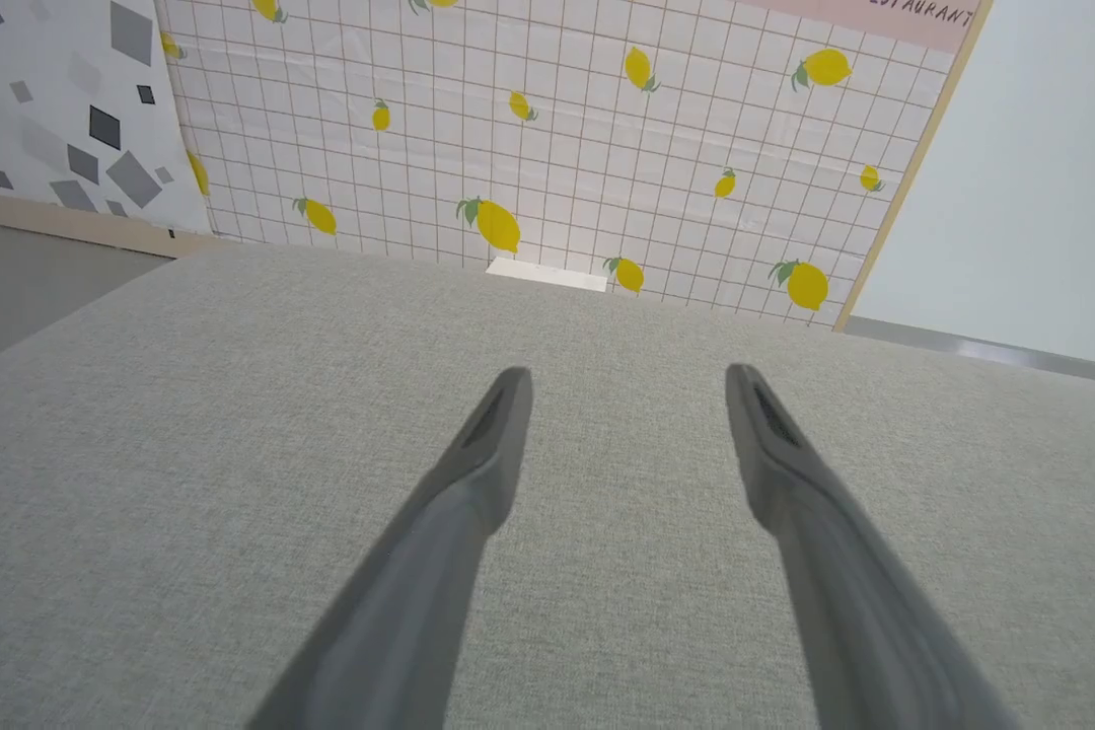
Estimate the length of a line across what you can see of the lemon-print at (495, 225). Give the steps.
True size ≈ 12.3 cm
Opposite edges: (464, 199), (517, 243)
Size in pixels = √((517 - 464)² + (243 - 199)²) = 69 px
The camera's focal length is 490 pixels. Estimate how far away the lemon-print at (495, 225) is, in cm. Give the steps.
Distance from the camera = focal length × true size / size in pixels = 490 × 12.3 / 69 = 87.3 cm
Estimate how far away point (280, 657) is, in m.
0.16
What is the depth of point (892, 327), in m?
1.16
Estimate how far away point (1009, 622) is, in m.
0.21
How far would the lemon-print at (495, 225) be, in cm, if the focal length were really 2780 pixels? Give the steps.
Distance from the camera = focal length × true size / size in pixels = 2780 × 12.3 / 69 = 495.6 cm
